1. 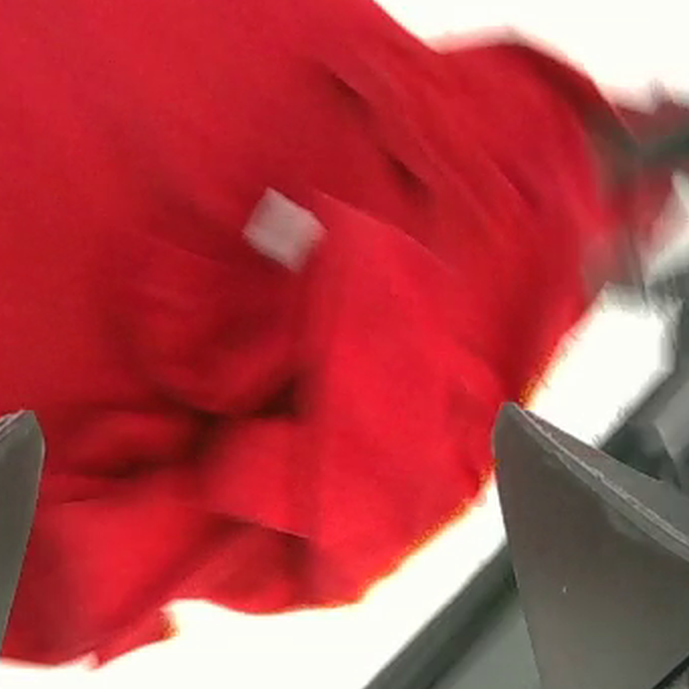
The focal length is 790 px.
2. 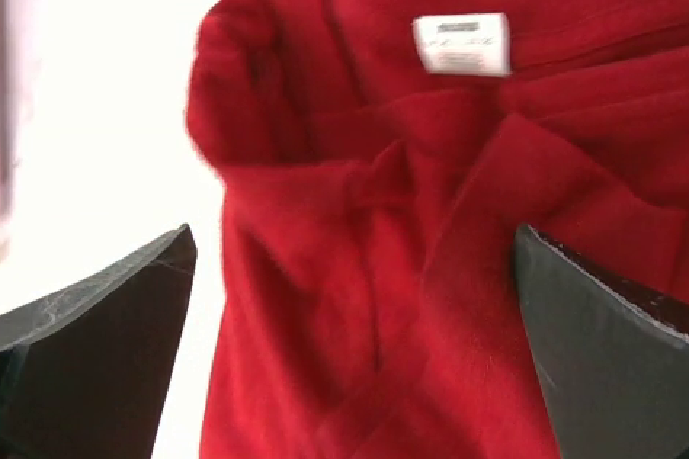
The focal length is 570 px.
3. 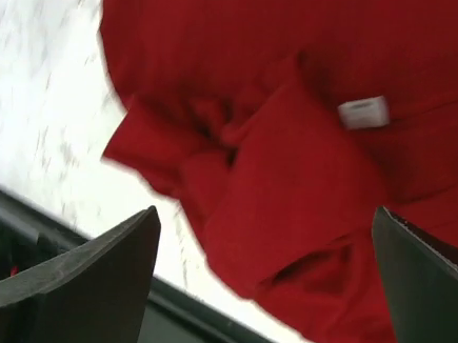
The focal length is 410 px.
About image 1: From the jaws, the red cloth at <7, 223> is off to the left as seen in the photo.
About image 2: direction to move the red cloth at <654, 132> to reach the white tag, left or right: left
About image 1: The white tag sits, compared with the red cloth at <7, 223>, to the right in the photo.
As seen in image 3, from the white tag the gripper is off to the left.
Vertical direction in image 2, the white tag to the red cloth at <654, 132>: down.
